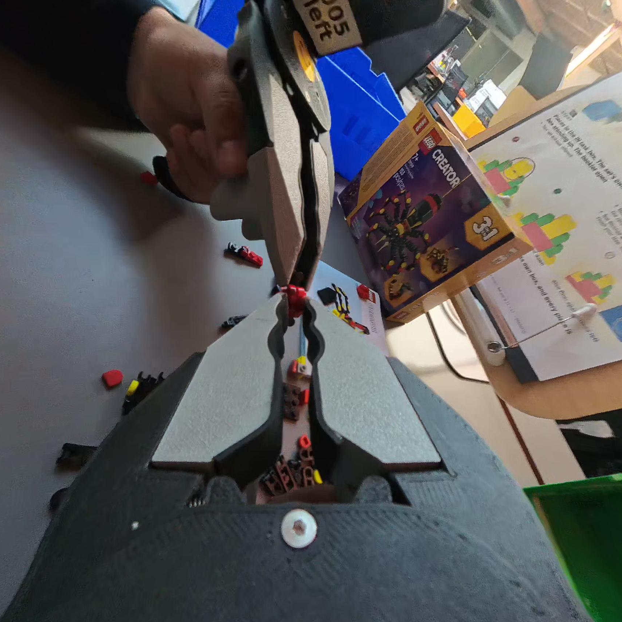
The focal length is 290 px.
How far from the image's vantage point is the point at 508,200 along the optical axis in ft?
1.16

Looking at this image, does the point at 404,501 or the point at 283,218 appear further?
the point at 283,218

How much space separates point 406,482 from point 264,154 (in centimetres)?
14.2

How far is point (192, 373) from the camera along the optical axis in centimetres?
8.5

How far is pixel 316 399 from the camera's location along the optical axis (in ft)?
0.26

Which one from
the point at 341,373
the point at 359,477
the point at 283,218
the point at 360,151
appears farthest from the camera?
the point at 360,151

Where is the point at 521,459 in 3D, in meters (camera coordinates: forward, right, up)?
(0.364, 0.257, -0.184)

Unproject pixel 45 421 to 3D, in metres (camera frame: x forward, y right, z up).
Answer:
(0.123, -0.119, -0.050)

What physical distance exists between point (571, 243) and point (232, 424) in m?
0.39

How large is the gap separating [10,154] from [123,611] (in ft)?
0.82

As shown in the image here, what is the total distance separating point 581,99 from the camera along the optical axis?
0.36 meters

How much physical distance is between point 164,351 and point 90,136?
0.590ft

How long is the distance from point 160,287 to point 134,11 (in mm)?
180

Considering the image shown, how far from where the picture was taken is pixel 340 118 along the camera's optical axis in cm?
39.7

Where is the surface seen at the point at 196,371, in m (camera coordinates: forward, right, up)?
(0.085, -0.035, -0.018)

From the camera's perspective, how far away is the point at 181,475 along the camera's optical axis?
59 mm

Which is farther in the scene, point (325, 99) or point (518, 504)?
point (325, 99)

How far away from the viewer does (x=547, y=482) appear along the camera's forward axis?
0.38 metres

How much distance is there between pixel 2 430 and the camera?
0.11 m

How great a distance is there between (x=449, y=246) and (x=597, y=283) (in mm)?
146

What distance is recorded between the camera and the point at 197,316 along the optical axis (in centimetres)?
19.7

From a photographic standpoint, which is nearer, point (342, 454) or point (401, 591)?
point (401, 591)

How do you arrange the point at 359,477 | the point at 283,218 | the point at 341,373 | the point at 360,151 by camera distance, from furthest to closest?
the point at 360,151
the point at 283,218
the point at 341,373
the point at 359,477
